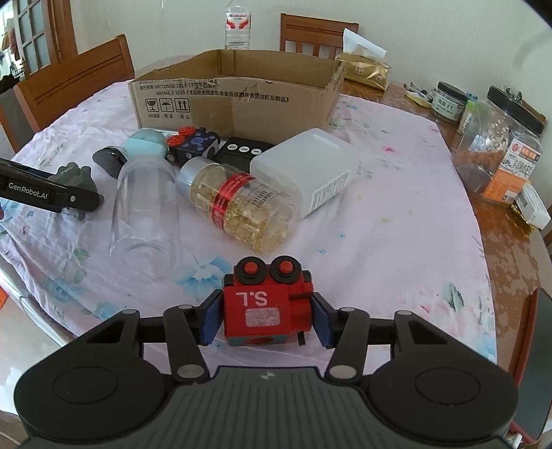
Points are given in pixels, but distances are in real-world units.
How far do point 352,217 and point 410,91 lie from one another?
22.20 inches

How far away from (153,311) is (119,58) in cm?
79.2

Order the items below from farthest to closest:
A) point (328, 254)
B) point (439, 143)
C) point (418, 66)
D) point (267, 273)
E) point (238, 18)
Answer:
point (418, 66) > point (238, 18) > point (439, 143) > point (328, 254) > point (267, 273)

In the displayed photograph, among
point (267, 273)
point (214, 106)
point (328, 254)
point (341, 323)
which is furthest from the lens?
point (214, 106)

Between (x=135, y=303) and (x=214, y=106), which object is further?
(x=214, y=106)

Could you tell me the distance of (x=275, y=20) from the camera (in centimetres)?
102.7

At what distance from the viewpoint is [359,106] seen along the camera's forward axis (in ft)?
1.30

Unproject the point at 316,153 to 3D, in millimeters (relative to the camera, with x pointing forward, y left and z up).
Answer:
(212, -34, 60)

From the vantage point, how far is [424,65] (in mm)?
986

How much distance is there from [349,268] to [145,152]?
0.22m

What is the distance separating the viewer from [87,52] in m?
0.46

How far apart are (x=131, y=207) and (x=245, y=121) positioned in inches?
6.27

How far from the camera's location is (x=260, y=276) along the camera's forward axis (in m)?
0.13

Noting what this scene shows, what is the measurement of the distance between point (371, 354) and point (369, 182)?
17.2 cm

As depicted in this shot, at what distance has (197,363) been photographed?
0.06 metres

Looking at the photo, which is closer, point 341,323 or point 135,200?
point 341,323

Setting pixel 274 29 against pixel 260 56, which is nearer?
pixel 260 56

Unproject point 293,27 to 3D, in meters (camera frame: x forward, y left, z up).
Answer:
(0.995, -0.094, 0.971)

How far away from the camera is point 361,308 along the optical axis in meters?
0.16

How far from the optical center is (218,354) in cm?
13.4

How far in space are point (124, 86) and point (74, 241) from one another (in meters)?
0.48

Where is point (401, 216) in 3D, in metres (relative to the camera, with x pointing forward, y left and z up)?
(0.221, -0.117, 0.009)

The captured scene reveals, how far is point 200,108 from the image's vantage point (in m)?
0.26
